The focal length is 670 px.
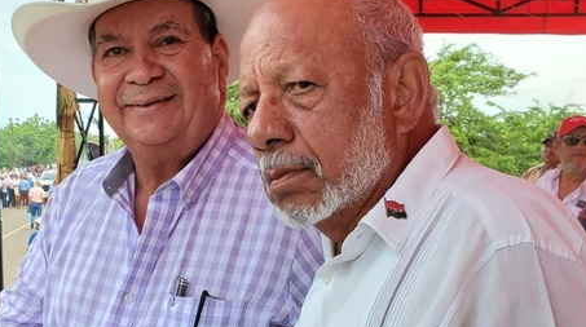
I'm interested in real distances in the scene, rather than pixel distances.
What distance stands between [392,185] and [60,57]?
1.56 m

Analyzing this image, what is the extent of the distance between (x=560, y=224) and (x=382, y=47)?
39 centimetres

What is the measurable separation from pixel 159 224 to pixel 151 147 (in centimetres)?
20

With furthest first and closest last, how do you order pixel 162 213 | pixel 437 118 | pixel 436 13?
pixel 436 13
pixel 162 213
pixel 437 118

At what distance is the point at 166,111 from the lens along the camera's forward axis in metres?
1.67

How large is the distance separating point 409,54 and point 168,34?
2.61 feet

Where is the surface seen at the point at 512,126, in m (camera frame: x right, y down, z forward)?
(6.40, -1.05, 21.09)

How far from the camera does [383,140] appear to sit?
3.80 feet

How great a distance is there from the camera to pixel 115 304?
5.02 ft

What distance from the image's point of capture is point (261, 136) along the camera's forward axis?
3.90 feet

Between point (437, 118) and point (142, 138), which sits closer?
point (437, 118)

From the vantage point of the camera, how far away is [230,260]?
60.6 inches

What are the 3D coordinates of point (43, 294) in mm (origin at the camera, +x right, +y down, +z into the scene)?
(-687, 358, 1749)

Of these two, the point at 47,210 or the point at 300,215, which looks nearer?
the point at 300,215

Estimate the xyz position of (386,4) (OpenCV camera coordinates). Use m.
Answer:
(0.15, -0.26, 1.17)

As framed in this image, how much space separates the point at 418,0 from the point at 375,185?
634cm

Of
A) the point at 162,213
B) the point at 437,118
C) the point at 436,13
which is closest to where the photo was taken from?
the point at 437,118

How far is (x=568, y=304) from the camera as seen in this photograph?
0.92 m

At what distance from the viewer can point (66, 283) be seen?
163 cm

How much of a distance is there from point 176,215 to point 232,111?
19.5m

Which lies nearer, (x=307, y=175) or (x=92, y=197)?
(x=307, y=175)

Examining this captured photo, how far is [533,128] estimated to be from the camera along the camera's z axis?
2097cm

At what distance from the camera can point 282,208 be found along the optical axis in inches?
47.3
